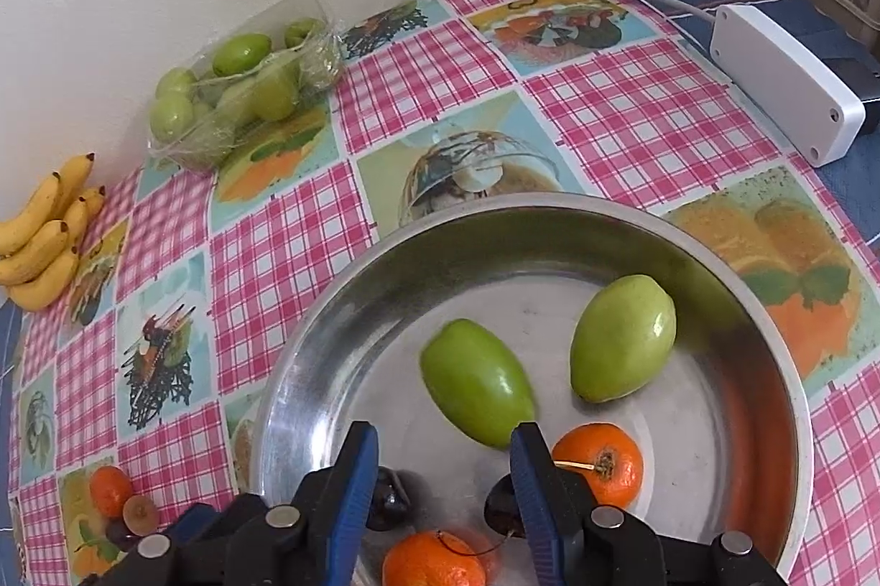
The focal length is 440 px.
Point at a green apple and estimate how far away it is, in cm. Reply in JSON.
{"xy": [473, 376], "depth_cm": 16.3}
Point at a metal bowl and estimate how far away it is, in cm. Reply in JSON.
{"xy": [720, 428], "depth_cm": 15.6}
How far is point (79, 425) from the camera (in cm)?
28.6
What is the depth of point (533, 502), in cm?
8.7
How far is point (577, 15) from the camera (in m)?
0.274
